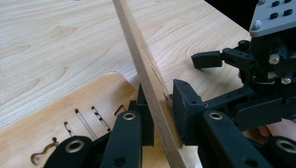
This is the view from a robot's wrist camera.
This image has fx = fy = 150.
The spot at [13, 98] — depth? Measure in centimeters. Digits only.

16.3

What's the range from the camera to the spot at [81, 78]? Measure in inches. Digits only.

7.5

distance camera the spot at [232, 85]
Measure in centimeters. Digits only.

23.6

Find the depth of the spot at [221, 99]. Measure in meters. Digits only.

0.153

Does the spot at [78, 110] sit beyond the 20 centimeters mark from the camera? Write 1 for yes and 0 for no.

0

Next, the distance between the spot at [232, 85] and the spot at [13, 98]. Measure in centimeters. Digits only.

28.8

